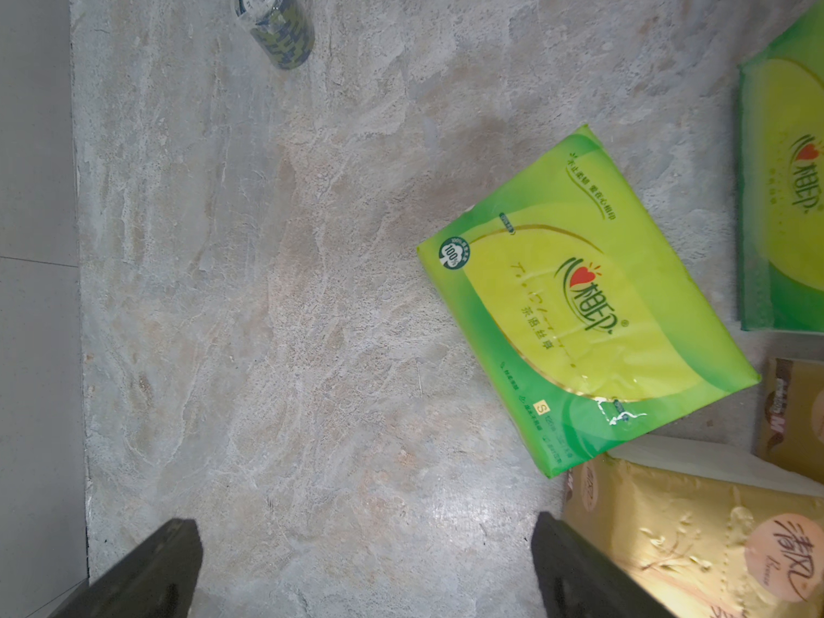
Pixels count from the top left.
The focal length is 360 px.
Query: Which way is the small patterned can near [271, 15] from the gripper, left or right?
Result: left
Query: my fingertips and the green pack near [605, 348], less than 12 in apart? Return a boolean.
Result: true
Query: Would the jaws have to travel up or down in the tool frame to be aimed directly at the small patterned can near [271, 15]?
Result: up
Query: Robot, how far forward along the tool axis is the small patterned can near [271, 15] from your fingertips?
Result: 22.9 cm
